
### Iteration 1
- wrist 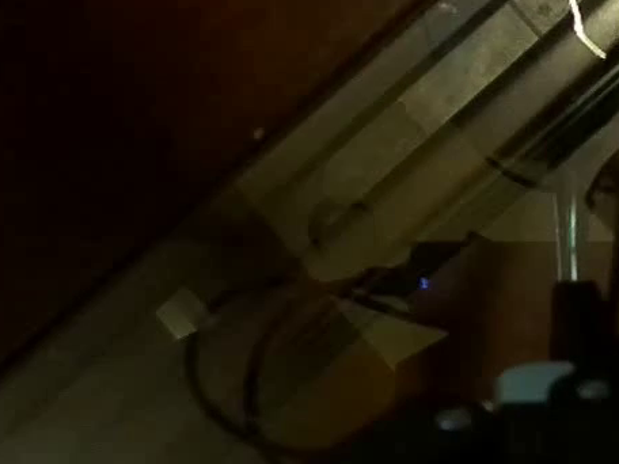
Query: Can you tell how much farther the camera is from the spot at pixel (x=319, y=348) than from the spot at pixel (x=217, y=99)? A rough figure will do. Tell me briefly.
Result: 8 centimeters, approximately.

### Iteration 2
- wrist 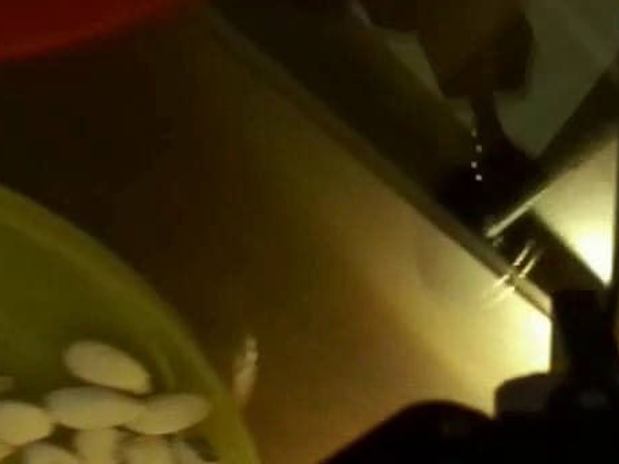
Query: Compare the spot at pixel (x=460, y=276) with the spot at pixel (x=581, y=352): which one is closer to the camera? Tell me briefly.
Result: The spot at pixel (x=581, y=352), I think.

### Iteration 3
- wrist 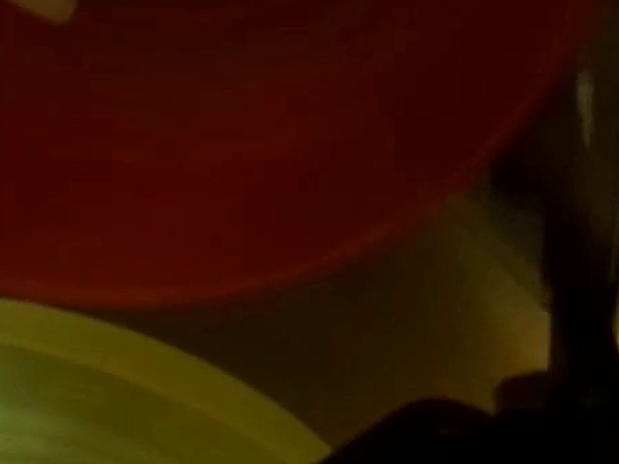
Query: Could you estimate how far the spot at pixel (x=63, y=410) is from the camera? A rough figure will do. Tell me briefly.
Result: Estimated at 20 centimeters.
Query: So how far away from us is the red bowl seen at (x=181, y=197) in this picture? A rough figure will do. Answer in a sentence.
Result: The red bowl seen at (x=181, y=197) sits about 14 centimeters away.
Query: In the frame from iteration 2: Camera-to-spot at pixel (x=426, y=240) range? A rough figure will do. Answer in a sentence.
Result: The spot at pixel (x=426, y=240) sits about 31 centimeters away.
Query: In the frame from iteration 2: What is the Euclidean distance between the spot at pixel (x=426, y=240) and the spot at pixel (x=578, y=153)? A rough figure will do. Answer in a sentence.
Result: It's about 5 centimeters.
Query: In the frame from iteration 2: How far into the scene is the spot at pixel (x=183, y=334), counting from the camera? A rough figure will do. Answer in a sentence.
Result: The camera is 21 centimeters from the spot at pixel (x=183, y=334).
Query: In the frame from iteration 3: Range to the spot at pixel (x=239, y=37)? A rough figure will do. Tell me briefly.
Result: 15 centimeters from the camera.
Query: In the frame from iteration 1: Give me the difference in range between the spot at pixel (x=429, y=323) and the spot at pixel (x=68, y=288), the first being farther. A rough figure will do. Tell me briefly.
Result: Looks like 7 centimeters.
